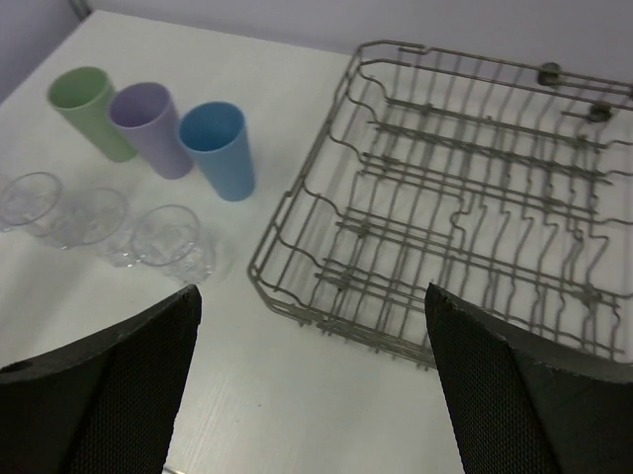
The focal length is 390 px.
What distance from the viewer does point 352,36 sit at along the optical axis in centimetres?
69.7

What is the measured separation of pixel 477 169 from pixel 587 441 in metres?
0.56

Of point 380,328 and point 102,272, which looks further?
point 102,272

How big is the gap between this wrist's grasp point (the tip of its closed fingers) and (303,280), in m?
0.36

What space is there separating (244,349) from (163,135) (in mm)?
302

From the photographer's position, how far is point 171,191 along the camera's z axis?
1.948 feet

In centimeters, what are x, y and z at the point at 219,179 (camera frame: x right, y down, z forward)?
(-12.8, -7.9, 51.7)

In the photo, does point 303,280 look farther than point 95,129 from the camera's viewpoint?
No

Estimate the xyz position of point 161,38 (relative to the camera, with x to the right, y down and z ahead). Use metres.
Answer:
(-0.310, -0.406, 0.776)

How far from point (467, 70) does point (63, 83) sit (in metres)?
0.63

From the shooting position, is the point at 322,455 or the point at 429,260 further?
the point at 429,260

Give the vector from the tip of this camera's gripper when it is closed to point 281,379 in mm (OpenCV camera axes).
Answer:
(-37, 146, 305)

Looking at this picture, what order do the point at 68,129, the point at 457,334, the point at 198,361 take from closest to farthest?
the point at 457,334 < the point at 198,361 < the point at 68,129

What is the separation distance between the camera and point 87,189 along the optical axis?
23.93 inches

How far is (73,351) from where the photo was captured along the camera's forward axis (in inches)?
3.39

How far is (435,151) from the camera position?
59.1 centimetres

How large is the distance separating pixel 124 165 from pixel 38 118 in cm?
22.3

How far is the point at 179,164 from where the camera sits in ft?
1.91

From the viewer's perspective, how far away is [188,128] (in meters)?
0.50

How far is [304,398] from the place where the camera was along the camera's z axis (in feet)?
1.45

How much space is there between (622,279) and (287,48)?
2.146 ft

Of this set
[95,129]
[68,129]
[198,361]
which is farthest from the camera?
[68,129]

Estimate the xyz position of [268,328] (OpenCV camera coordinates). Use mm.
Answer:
(-58, 113, 483)

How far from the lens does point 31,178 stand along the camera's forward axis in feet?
1.69

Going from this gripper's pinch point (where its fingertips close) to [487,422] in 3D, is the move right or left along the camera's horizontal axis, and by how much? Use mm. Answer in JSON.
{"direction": "right", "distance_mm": 44}

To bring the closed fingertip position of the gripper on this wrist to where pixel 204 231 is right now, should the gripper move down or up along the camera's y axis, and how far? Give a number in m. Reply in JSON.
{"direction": "up", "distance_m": 0.030}
